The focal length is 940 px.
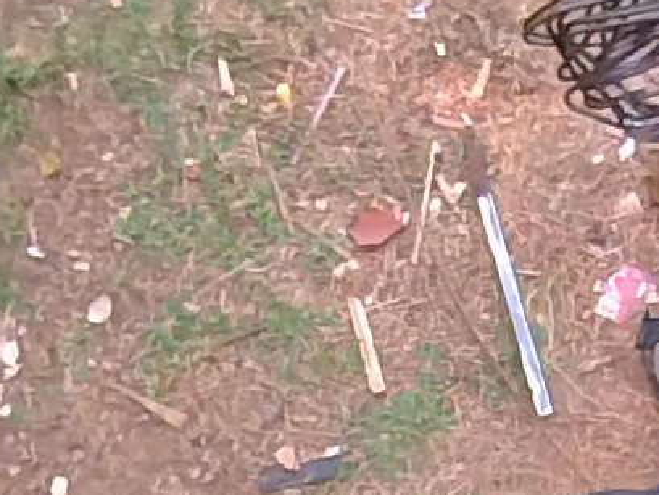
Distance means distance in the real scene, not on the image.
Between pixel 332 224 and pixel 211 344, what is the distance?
0.247m

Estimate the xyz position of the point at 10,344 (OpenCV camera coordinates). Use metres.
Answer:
(-0.446, 0.143, 1.474)

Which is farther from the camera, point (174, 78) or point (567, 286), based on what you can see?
point (174, 78)

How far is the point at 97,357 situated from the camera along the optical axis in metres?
1.446

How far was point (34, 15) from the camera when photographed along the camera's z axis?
1583 mm

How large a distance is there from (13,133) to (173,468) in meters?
0.577

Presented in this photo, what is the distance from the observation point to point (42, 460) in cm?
142.1

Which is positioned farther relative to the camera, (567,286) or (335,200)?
(335,200)

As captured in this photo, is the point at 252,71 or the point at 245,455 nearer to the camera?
the point at 245,455

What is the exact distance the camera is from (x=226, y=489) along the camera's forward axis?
1351mm

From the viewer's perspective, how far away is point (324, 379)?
137.3cm

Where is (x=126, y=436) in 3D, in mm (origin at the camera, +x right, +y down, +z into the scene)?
(-275, 269, 1401)

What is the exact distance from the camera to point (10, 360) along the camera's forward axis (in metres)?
1.468

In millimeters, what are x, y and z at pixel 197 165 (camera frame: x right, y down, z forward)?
(-187, -121, 1494)

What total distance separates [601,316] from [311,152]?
1.666ft

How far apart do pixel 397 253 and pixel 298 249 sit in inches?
5.73

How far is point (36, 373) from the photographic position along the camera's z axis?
1.456 m

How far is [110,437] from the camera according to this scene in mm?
1410

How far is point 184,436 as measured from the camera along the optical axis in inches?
54.37

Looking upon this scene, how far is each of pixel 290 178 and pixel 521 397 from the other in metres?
0.485

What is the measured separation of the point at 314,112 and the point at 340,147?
6.9cm
